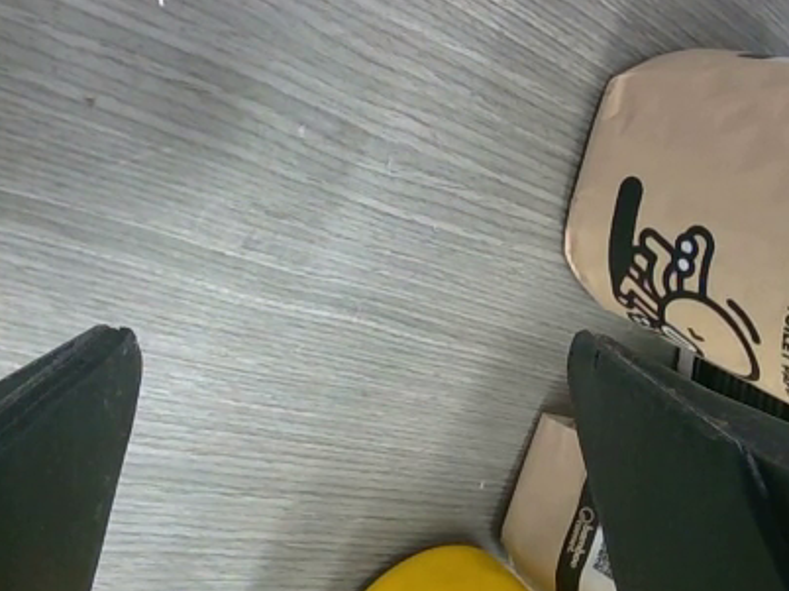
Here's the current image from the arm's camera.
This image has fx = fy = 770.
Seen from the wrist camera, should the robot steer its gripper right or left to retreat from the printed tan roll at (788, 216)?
left
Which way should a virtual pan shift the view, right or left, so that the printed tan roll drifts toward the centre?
right
